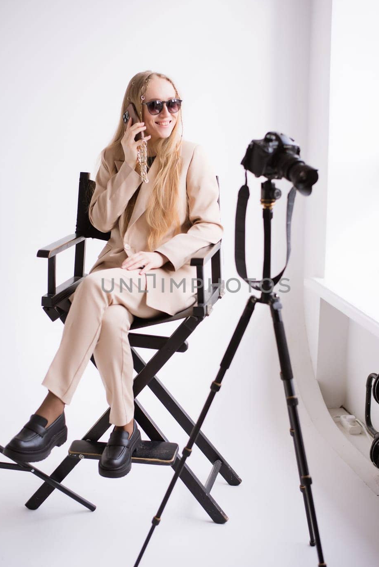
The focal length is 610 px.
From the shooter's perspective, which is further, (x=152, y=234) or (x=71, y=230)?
(x=71, y=230)

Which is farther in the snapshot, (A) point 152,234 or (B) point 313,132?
(B) point 313,132

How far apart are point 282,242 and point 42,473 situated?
175 cm

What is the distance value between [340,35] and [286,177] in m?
1.58

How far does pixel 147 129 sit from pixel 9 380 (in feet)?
4.89

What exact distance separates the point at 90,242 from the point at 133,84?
102 centimetres

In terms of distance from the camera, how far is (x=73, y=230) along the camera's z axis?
3.06 metres

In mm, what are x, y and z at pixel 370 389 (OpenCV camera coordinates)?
(758, 443, 2537)

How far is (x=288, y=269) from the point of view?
3.27m

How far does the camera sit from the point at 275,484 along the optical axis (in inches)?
95.6

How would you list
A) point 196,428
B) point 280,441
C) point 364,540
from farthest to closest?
point 280,441 → point 364,540 → point 196,428

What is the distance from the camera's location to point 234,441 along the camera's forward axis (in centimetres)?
274

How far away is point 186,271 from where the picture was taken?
2.22 meters

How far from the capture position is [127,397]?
6.50 ft

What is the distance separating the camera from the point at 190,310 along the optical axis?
7.00 ft

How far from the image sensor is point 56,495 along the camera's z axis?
93.8 inches

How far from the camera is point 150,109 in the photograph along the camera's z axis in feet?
7.20

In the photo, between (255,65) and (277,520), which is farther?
(255,65)

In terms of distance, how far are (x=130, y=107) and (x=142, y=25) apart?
0.90 m

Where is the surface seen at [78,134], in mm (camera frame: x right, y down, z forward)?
(-547, -735, 2987)

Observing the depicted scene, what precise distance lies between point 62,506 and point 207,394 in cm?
102

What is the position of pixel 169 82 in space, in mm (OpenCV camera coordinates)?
(-75, -746, 2250)

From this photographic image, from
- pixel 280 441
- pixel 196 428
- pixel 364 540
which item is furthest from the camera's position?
pixel 280 441
